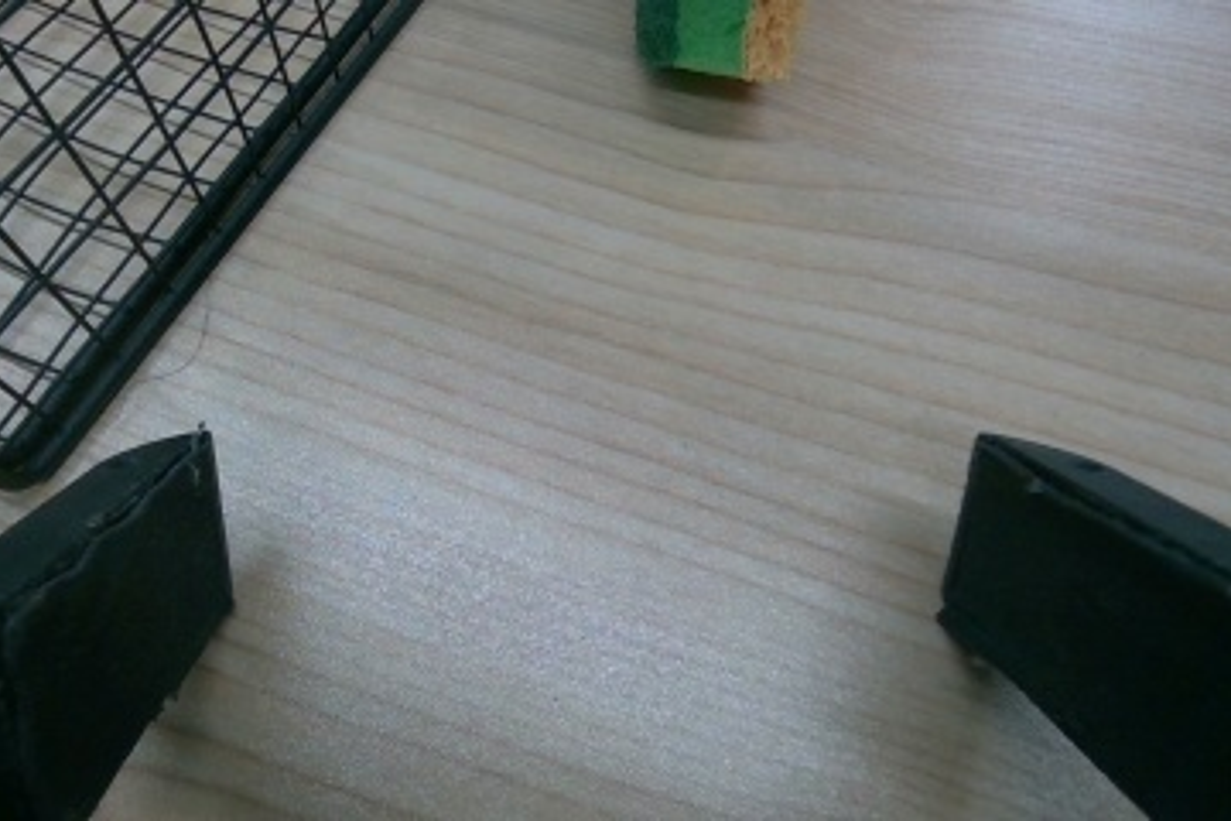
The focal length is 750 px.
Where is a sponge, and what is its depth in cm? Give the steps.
Position in the image: (719, 39)
Edges: (637, 41), (795, 41)
Size in pixels = 795 − 637 = 158 px
Actual size ≈ 2.5 cm
Depth = focal length × actual size / size in pixels = 750 × 2.5 / 158 = 11.9 cm
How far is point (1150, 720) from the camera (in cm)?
6.1
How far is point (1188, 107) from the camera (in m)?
0.134
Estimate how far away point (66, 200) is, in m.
0.125
